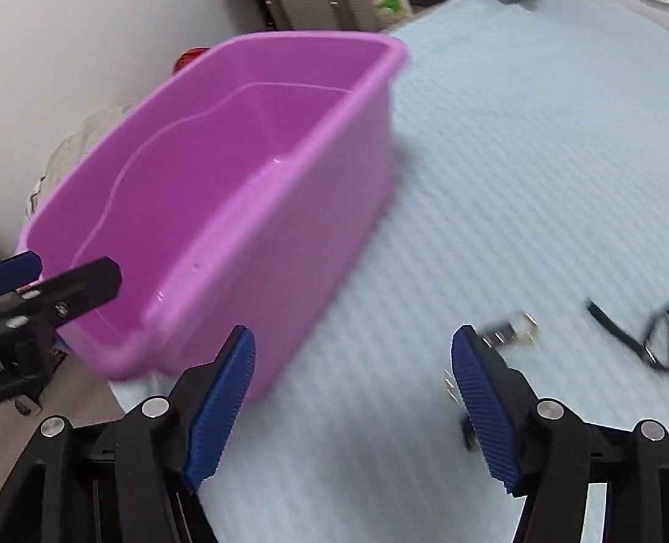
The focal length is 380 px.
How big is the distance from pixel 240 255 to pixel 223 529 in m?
0.256

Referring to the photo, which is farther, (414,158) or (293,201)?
(414,158)

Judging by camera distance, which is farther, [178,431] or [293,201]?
[293,201]

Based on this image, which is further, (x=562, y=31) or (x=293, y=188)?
(x=562, y=31)

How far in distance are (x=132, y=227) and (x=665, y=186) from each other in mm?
669

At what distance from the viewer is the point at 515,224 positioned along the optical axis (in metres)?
0.371

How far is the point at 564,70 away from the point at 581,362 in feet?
1.758

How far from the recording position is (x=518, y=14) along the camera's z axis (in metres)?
0.662

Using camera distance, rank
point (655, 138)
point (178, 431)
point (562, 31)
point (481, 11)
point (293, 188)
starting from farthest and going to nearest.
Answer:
point (481, 11) → point (562, 31) → point (655, 138) → point (293, 188) → point (178, 431)

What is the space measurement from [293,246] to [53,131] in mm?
1183

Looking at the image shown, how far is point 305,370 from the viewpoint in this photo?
0.339 m

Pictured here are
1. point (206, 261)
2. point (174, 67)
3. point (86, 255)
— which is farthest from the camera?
point (174, 67)

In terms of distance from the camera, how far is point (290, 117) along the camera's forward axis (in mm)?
439

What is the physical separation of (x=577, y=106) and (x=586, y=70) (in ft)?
0.490

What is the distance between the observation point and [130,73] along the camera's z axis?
1004 millimetres

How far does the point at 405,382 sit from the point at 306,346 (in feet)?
0.326

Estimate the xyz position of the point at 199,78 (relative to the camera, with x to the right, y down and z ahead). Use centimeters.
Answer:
(-16.0, -22.1, 37.3)

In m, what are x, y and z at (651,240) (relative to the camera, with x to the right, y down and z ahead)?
(0.363, -0.029, 0.315)

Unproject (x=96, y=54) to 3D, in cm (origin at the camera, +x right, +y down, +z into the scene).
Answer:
(-78.6, -68.1, 87.7)

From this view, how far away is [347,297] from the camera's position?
371 mm

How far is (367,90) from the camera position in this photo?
0.817 ft

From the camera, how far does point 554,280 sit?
0.327 m

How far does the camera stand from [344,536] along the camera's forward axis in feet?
0.819
